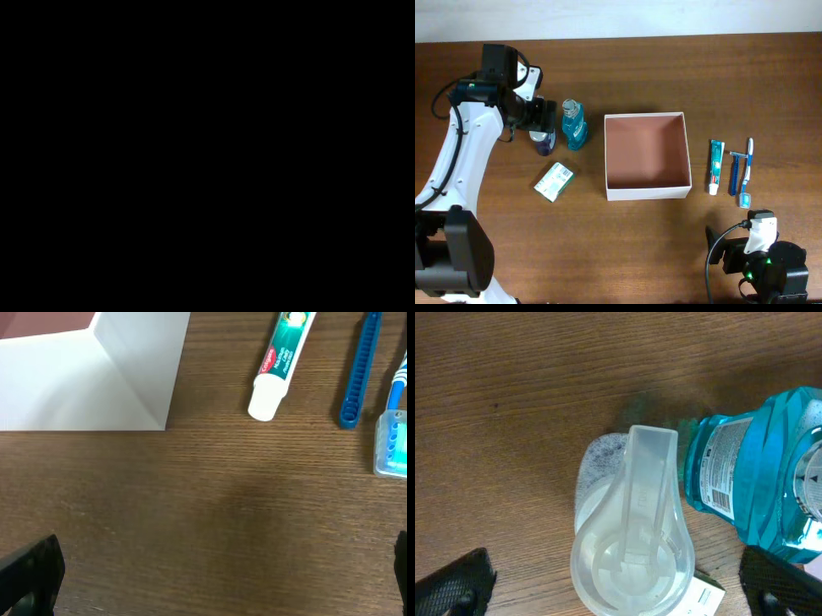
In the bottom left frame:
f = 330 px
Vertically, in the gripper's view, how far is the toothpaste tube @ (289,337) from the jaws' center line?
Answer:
up 38 millimeters
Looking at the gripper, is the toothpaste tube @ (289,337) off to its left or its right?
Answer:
right
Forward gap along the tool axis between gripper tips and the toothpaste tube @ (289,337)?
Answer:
~150 millimeters
